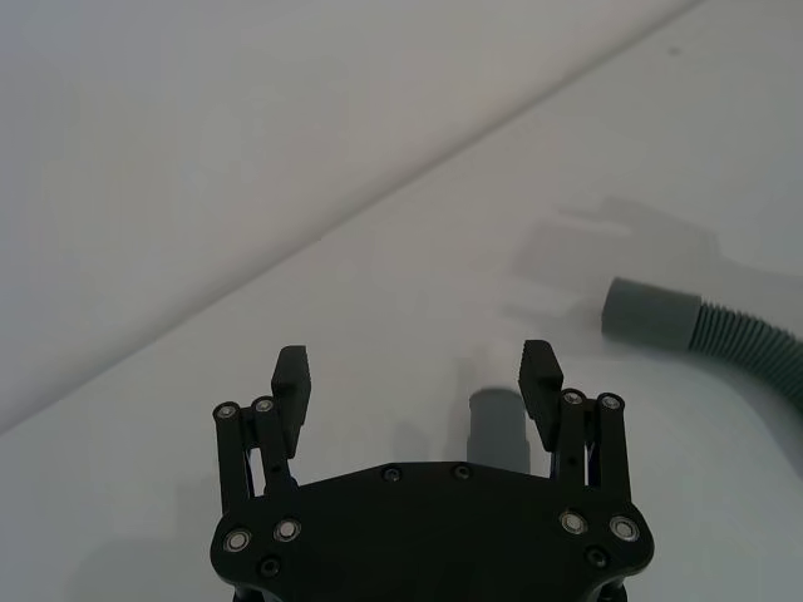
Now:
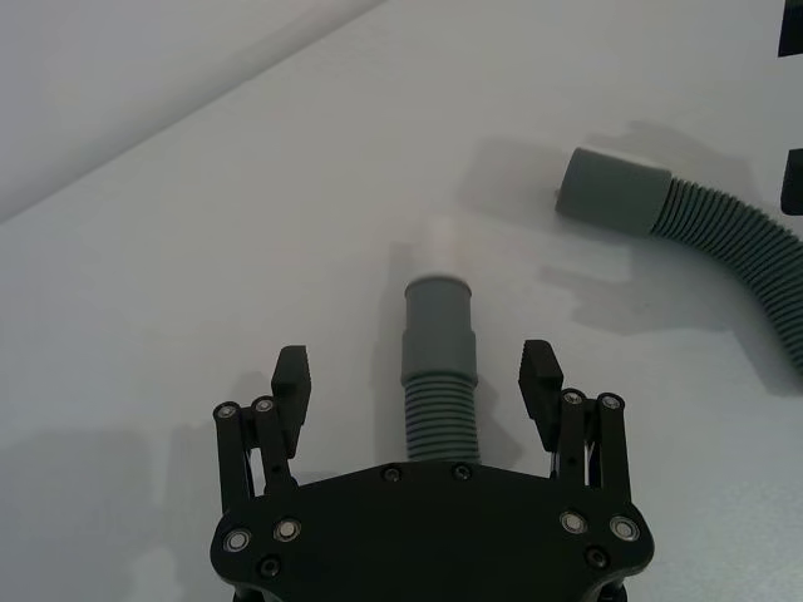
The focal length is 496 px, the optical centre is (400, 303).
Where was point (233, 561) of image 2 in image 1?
on the gripper
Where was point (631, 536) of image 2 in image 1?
on the gripper
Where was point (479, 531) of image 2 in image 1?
on the gripper
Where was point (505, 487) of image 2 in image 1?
on the gripper
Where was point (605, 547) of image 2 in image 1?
on the gripper
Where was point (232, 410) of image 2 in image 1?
on the gripper
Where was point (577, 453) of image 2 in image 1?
on the gripper
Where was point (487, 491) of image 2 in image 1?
on the gripper
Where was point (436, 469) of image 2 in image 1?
on the gripper
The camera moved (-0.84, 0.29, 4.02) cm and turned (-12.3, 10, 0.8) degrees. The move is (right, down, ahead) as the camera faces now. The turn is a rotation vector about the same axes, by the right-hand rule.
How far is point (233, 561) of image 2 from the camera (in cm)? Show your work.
In image 1: it moves with the camera, so can't triangulate
Estimated depth ≈ 9.2 cm
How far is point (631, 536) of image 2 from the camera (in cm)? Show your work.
In image 1: it moves with the camera, so can't triangulate
Estimated depth ≈ 9.7 cm
